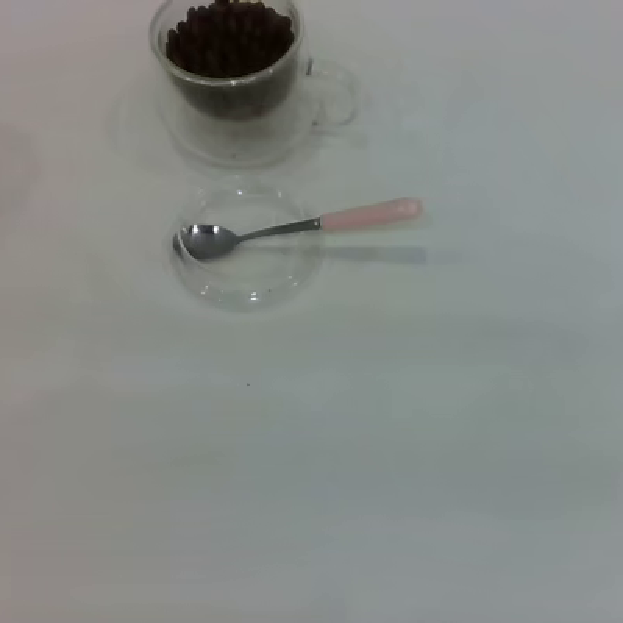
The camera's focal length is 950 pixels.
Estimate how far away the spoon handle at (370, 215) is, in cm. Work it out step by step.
True size ≈ 6.0 cm
Endpoints: (322, 226), (420, 205)
Size in the image = √((420 - 322)² + (226 - 205)²) = 100 px
Distance from the camera = focal length · true size / size in the image = 950 · 6.0 / 100 = 57.0 cm
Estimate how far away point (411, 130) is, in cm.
61.6
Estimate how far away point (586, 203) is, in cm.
58.8
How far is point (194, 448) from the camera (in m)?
0.51
